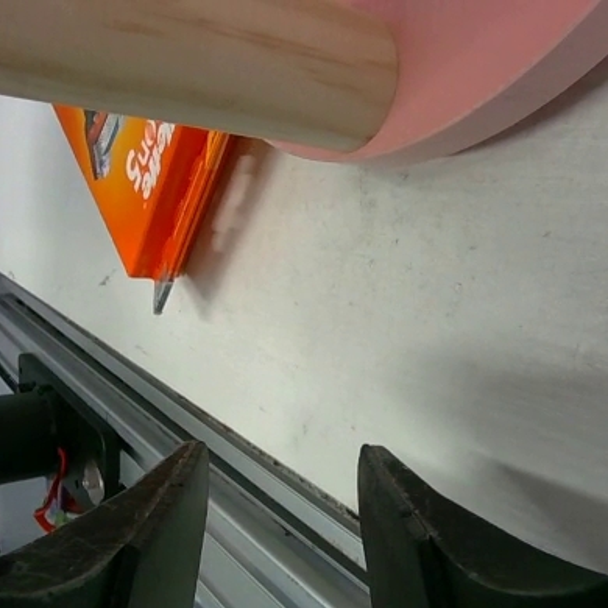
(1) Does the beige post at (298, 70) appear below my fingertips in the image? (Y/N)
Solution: N
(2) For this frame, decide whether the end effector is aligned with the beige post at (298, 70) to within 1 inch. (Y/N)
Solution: N
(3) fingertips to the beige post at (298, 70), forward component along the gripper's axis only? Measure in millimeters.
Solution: 37 millimeters
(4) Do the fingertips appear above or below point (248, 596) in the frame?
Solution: above
